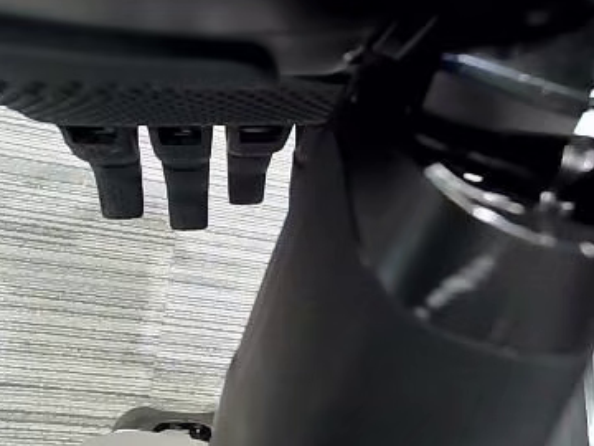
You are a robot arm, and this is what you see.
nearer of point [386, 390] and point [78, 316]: point [386, 390]
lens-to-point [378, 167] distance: 62 millimetres
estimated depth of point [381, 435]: 71 millimetres
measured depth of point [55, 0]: 52 millimetres
